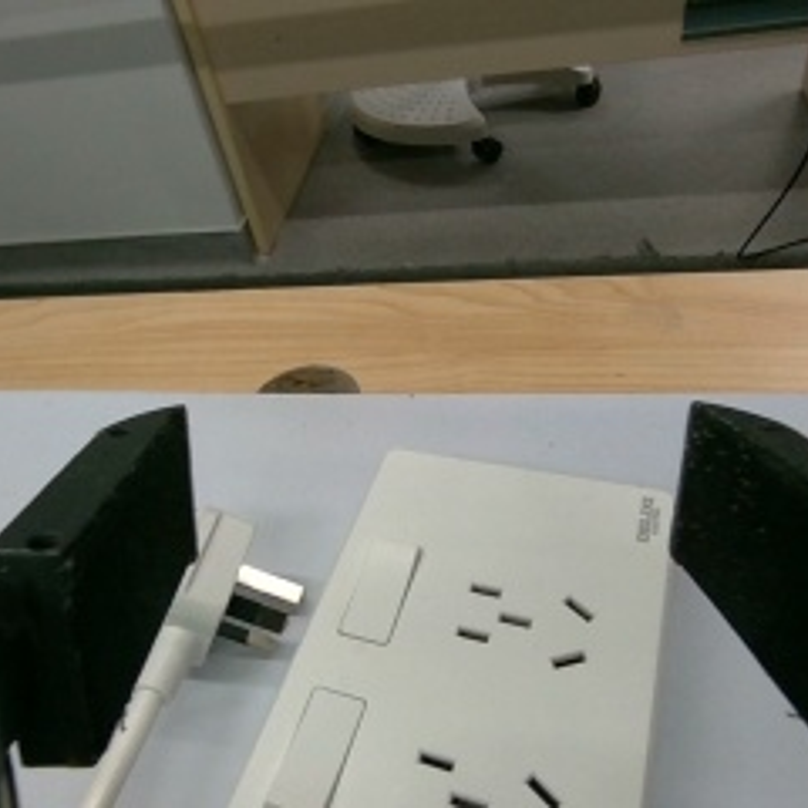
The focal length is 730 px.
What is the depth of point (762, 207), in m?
1.395
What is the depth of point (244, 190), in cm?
145.6
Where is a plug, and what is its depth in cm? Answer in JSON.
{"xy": [223, 584], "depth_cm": 19.8}
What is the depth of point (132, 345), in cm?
37.5
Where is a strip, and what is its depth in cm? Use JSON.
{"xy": [503, 671], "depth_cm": 17.3}
